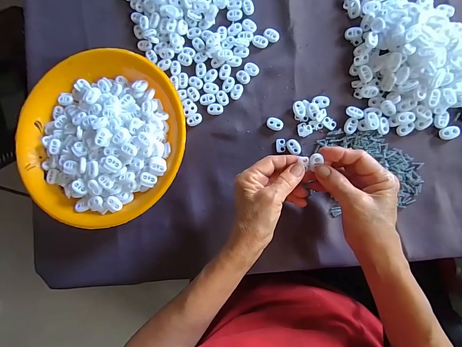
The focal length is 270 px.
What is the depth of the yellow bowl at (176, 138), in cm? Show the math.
Opposite edges: (100, 48), (100, 229)
Real size ≈ 25.1 cm
Size in the image = 229 - 48 = 181 px
Distance from the camera = focal length × real size / size in the image = 270 × 25.1 / 181 = 37.4 cm
